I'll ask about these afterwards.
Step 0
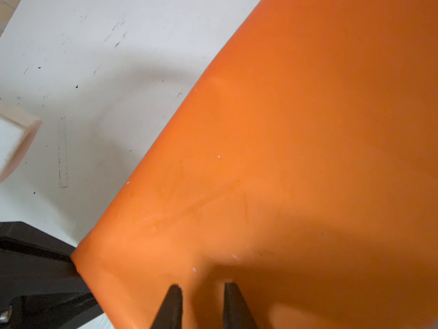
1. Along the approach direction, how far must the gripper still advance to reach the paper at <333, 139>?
2.9 cm.
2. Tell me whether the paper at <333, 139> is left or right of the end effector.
Right.
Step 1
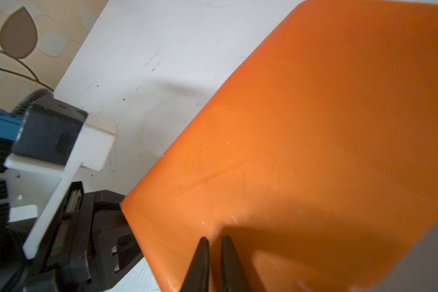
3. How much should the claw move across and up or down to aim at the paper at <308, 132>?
Right: 5.4 cm and up: 5.2 cm.
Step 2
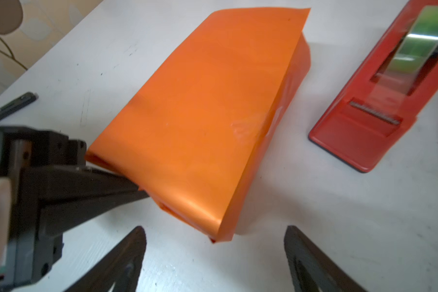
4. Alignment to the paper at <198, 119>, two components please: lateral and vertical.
Left: 1.2 cm and up: 4.4 cm.
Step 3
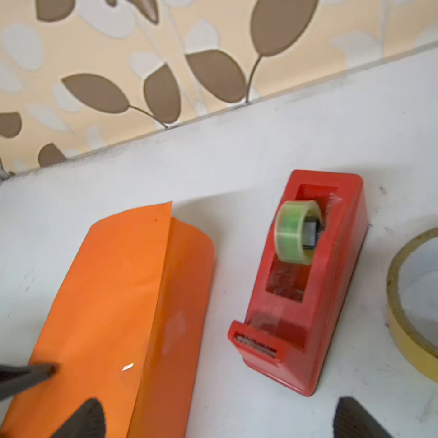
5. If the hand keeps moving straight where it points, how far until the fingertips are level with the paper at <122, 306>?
14.0 cm.
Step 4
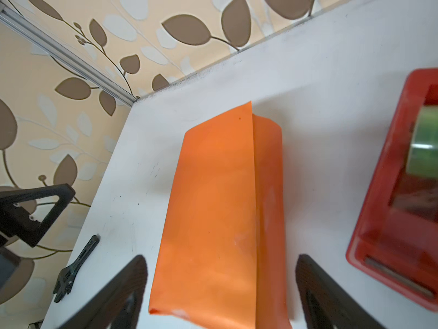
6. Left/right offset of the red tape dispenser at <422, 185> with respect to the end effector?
Right: 13.8 cm.
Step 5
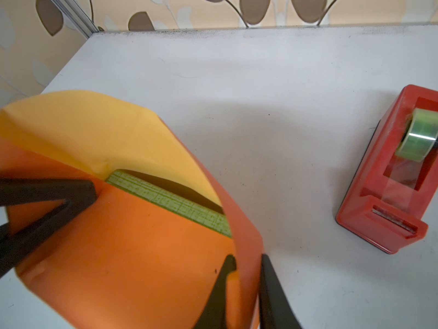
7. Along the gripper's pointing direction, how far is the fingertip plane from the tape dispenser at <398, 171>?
8.8 cm.
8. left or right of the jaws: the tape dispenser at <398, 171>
Right.
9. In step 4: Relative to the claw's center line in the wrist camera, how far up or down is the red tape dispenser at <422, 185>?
Up: 1.7 cm.
